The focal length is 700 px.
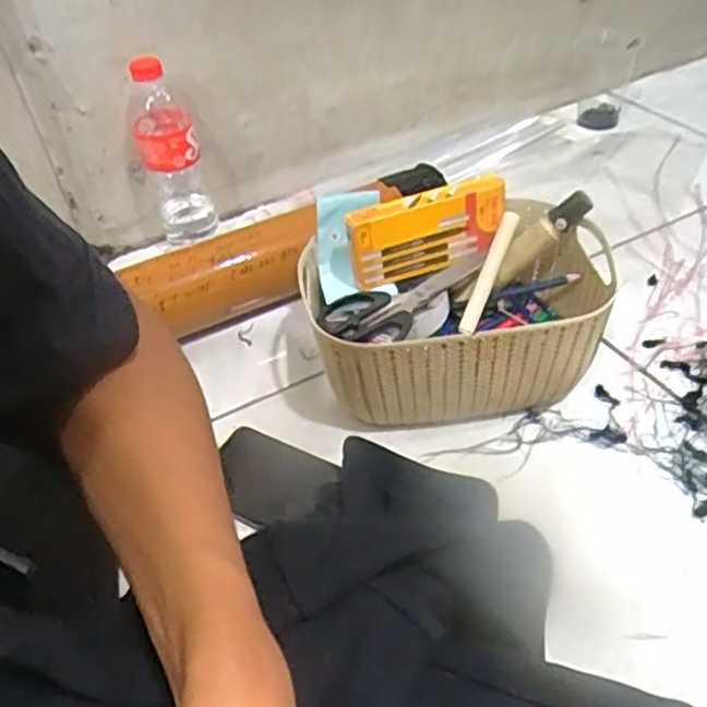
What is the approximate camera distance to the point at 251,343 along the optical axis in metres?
0.709

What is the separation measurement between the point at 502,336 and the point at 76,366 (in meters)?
0.323

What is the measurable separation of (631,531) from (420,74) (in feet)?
2.183

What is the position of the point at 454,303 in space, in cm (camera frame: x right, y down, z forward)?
(9.4, -4.6, 65.0)

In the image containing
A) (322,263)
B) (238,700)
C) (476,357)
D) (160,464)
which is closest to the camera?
(238,700)

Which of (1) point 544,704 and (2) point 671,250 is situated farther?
(2) point 671,250

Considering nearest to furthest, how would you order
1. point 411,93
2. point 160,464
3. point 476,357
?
1. point 160,464
2. point 476,357
3. point 411,93

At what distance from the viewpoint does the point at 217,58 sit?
78.5cm

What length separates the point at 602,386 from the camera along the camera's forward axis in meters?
0.612

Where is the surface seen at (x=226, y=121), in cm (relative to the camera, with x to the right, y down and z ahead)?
(-15.1, -27.6, 82.8)

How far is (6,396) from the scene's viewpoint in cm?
30.6

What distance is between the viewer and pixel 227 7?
2.479 ft

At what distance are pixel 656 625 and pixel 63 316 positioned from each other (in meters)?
0.413

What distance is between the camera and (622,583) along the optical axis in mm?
477

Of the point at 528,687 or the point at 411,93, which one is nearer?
the point at 528,687

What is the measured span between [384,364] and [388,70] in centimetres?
51.9

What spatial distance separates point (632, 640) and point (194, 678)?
1.099 feet

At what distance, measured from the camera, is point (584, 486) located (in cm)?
54.1

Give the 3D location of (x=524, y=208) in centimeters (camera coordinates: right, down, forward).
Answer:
(15.9, -13.4, 64.7)

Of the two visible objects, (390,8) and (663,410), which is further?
(390,8)

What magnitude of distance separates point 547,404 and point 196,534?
1.329 feet

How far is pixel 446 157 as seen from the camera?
961 millimetres

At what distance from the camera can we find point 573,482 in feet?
1.785
